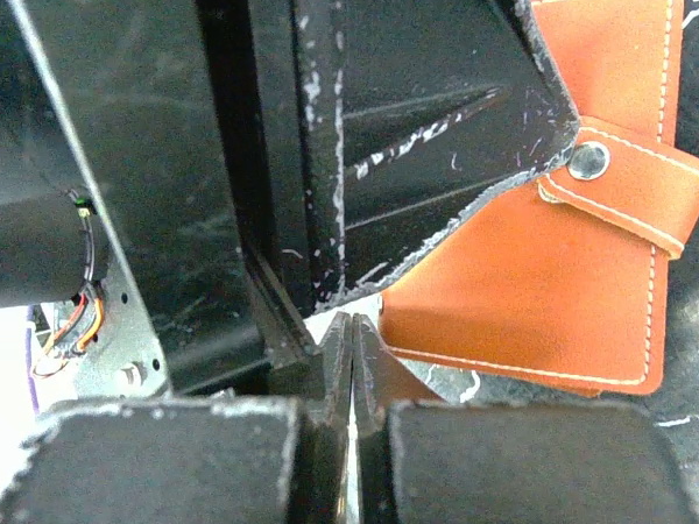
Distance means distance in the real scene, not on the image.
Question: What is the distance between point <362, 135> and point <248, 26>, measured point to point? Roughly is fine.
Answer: 29 millimeters

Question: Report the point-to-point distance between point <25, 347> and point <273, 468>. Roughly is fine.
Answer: 368 millimeters

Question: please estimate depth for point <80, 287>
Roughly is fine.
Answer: 252 millimeters

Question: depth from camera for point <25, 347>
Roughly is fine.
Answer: 322 millimeters

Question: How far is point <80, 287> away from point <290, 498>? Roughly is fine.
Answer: 260 millimeters

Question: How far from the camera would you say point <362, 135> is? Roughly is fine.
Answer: 70 millimeters

